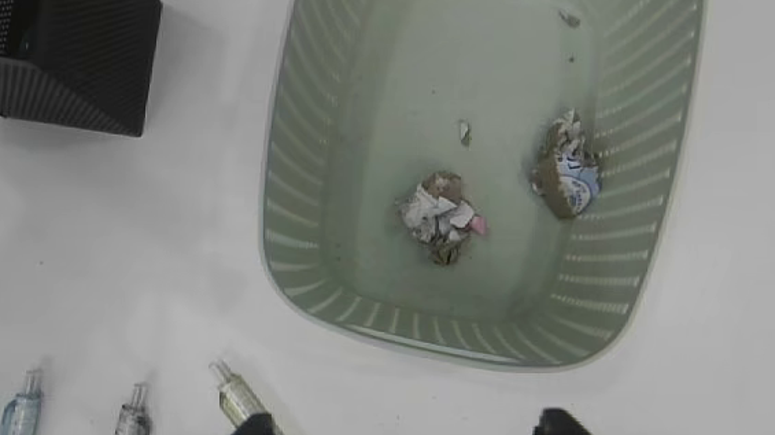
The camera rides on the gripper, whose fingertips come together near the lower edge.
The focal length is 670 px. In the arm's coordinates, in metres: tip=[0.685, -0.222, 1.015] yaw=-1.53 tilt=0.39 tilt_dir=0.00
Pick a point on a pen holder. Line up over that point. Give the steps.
Pen holder: pixel (63, 55)
Spot straight below the gripper: (390, 346)
Gap right in the picture ≈ -0.122 m
Gap up in the picture ≈ 0.109 m
Picture right, in the arm's axes = (cos(yaw), sin(yaw)) = (cos(-1.53), sin(-1.53)) = (0.041, -0.999)
Picture up, in the arm's axes = (-sin(yaw), cos(yaw)) = (0.999, 0.041)
Move = gap right × picture right + gap up × picture up = -0.122 × (0.041, -0.999) + 0.109 × (0.999, 0.041) = (0.104, 0.126) m
Target = tip + move = (0.685, -0.222) + (0.104, 0.126) = (0.789, -0.096) m
Length of the move = √(0.104² + 0.126²) = 0.163 m
Already lined up (within 0.02 m)? 0.163 ≥ 0.02, so no
